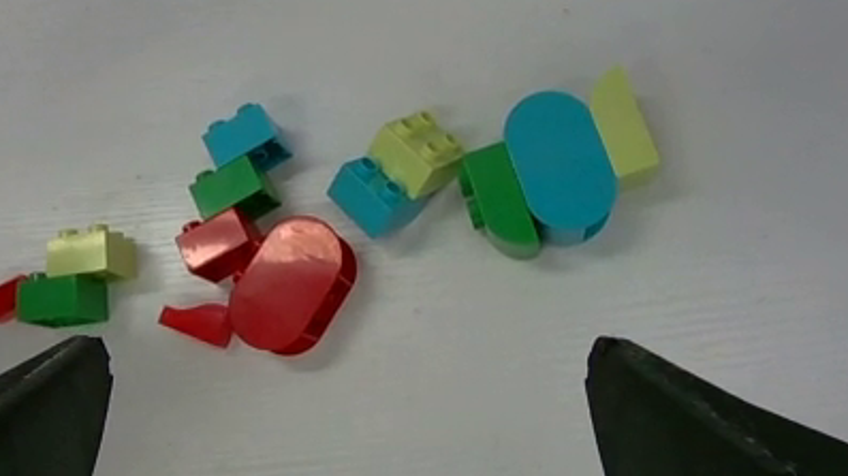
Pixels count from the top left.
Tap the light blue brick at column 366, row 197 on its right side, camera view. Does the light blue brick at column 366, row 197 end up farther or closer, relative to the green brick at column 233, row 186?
closer
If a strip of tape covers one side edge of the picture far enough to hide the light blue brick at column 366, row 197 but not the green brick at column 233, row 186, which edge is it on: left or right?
right
